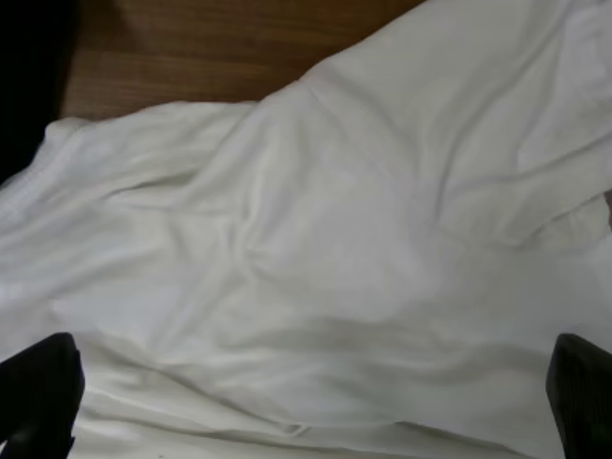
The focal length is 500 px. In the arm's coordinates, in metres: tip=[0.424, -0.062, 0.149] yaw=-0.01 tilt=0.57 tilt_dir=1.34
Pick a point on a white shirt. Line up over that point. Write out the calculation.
White shirt: at (316, 258)
Going straight down, the gripper lands at: (273, 278)
Gap right in the picture ≈ 0.022 m
Gap up in the picture ≈ 0.010 m
Picture right, in the arm's axes = (cos(yaw), sin(yaw)) = (cos(-0.01), sin(-0.01)) = (1.000, -0.010)
Picture up, in the arm's axes = (-sin(yaw), cos(yaw)) = (0.010, 1.000)
Move = gap right · picture right + gap up · picture up = 0.022 · (1.000, -0.010) + 0.010 · (0.010, 1.000) = (0.022, 0.010) m
Goal = tip + move = (0.424, -0.062) + (0.022, 0.010) = (0.446, -0.052) m
Length of the move = √(0.022² + 0.010²) = 0.024 m
Lined up before the move (within 0.02 m)? 0.024 ≥ 0.02, so no
